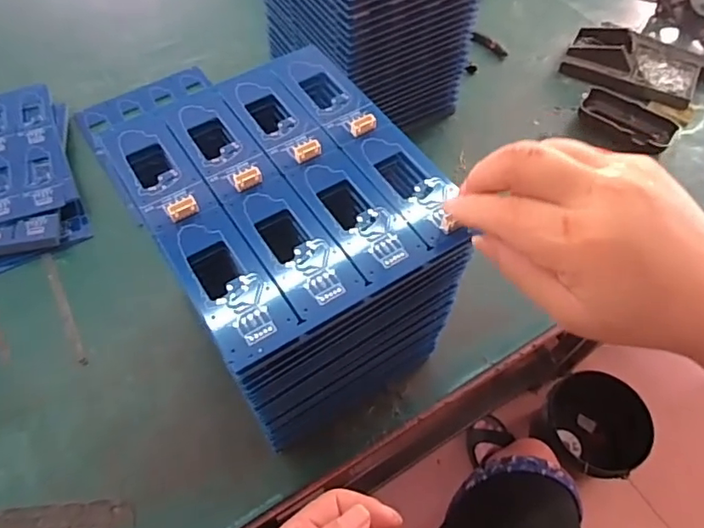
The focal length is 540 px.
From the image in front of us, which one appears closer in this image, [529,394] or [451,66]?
[451,66]

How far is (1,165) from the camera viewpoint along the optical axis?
570 millimetres

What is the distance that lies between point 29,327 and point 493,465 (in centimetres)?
56.2

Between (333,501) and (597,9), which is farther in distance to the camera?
(597,9)

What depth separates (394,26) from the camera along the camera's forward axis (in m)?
0.52

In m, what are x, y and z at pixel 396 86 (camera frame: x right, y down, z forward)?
(0.046, -0.187, 0.572)

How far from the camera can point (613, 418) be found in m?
1.20

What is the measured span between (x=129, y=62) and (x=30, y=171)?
0.678 feet

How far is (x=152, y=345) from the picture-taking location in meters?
0.50

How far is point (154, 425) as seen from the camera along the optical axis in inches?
18.28

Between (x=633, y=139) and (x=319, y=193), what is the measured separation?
470 millimetres

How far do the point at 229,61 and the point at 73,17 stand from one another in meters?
0.24

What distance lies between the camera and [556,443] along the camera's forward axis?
1.06 meters

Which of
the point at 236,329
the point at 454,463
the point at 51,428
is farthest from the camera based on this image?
the point at 454,463

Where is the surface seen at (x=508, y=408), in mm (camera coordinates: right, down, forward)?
(342, 318, 1199)

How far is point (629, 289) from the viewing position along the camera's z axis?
0.775 ft

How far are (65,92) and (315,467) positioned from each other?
0.52 metres

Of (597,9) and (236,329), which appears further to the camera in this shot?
(597,9)

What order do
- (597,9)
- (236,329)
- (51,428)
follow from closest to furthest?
(236,329) < (51,428) < (597,9)

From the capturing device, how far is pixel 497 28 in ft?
2.50

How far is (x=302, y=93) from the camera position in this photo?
365 millimetres

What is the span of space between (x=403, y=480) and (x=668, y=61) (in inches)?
35.54

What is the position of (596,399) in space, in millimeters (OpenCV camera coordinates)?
(544, 302, 1220)
